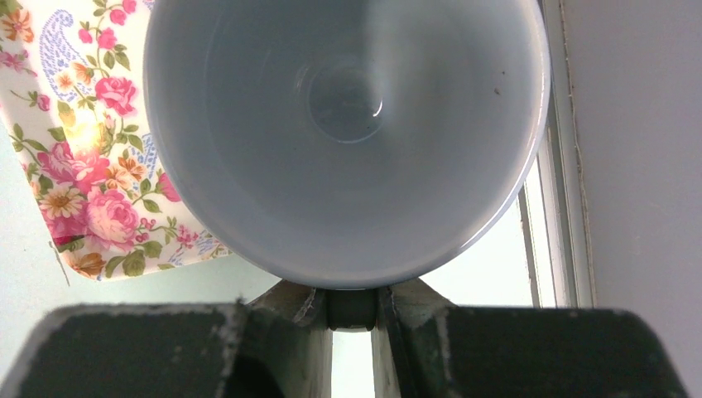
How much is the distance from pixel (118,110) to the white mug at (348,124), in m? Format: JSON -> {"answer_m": 0.120}
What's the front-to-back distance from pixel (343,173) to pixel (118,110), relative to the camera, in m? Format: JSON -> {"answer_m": 0.059}
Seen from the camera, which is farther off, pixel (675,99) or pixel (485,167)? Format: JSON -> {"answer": "pixel (675,99)"}
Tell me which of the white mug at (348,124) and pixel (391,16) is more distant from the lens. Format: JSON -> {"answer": "white mug at (348,124)"}
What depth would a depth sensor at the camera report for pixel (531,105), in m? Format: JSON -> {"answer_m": 0.081}
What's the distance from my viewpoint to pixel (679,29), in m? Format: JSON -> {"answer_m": 0.144}
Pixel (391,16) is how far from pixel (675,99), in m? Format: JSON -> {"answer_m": 0.136}
